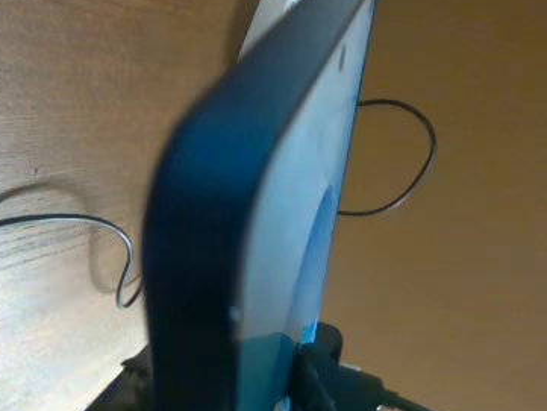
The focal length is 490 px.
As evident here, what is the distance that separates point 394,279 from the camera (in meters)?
0.807

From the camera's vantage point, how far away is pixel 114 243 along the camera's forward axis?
0.403 m

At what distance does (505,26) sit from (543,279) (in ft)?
1.197

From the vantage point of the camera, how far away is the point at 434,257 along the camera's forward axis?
77.8 cm

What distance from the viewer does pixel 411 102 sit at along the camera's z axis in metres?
0.764

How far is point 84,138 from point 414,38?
598mm

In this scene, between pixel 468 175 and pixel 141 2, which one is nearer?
pixel 141 2

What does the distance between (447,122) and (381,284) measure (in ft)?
0.904

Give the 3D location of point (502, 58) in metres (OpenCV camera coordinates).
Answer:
(0.326, -0.210, 0.714)

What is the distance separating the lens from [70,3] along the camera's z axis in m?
0.241

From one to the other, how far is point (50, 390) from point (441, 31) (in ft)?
2.264

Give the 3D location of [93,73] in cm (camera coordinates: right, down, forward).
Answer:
(-10.6, -7.7, 28.0)

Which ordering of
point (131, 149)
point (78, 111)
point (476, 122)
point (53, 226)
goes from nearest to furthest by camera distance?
point (78, 111), point (53, 226), point (131, 149), point (476, 122)

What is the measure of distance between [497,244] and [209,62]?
543mm

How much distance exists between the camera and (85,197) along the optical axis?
0.335 meters

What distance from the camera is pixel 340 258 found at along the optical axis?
2.755 ft

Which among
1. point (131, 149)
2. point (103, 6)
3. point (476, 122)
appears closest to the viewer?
point (103, 6)

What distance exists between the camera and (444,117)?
0.748 meters

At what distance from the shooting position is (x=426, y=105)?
2.482ft

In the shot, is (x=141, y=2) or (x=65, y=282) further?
(x=65, y=282)

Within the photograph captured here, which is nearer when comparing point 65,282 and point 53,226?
point 53,226

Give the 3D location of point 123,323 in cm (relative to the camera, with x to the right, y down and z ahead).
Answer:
(-15.6, 12.3, 50.6)

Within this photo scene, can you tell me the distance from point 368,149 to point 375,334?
0.303 meters
